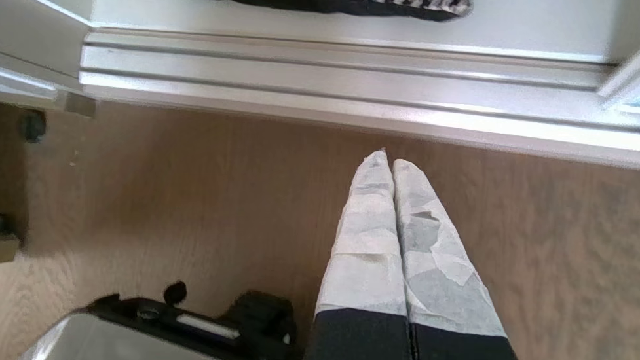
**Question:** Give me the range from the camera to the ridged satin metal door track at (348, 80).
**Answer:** 55.7 centimeters.

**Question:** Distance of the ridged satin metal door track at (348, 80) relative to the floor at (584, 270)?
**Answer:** 38.9 centimeters.

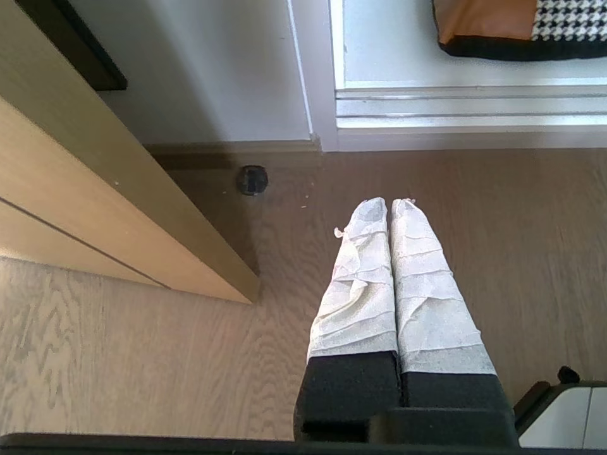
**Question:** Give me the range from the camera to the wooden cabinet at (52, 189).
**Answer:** 33.7 centimeters.

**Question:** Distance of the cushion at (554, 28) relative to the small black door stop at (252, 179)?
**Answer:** 61.7 centimeters.

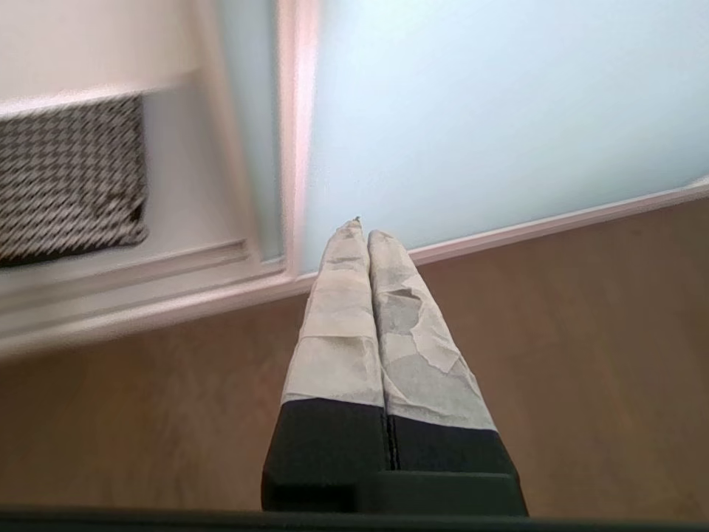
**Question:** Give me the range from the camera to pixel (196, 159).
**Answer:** 88.6 centimeters.

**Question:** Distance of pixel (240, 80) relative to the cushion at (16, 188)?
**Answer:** 55.6 centimeters.

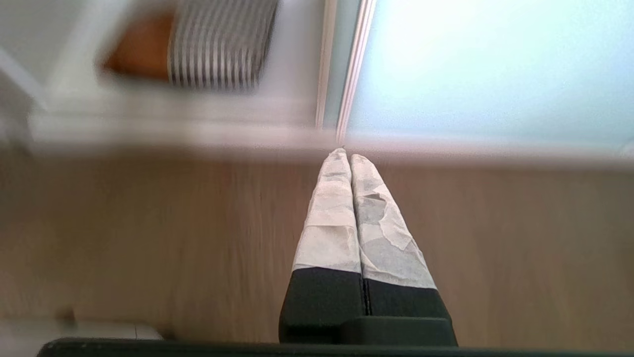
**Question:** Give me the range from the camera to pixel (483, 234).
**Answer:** 85.8 centimeters.

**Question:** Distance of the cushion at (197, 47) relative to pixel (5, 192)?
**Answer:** 61.3 centimeters.

